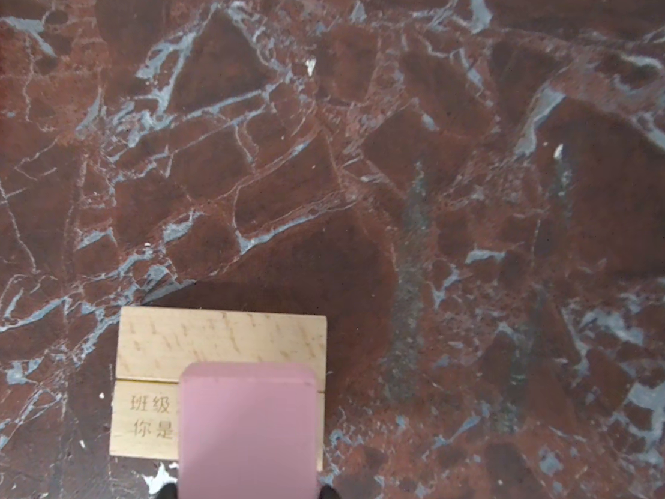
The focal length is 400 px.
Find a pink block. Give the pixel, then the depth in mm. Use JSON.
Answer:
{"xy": [246, 456], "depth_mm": 82}

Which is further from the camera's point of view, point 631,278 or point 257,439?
point 631,278

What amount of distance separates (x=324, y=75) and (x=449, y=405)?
0.132 metres

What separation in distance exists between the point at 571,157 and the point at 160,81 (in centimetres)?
16.8

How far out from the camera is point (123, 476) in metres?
0.139

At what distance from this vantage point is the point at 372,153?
0.571 ft

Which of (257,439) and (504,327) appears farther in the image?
(504,327)

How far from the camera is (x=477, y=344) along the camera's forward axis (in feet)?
0.555

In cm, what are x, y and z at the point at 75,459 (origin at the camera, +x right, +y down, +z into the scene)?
(-9.9, 7.7, 13.7)

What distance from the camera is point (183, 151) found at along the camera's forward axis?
0.162 m

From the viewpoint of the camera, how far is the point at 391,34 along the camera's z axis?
183 millimetres

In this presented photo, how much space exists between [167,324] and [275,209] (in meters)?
0.060

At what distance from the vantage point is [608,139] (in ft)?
0.623

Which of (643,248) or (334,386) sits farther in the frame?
(643,248)

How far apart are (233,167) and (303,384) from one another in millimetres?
104

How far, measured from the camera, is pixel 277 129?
0.555 feet

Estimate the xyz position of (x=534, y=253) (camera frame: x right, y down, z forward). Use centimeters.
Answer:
(7.5, 0.2, 17.8)

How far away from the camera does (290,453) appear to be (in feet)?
0.273
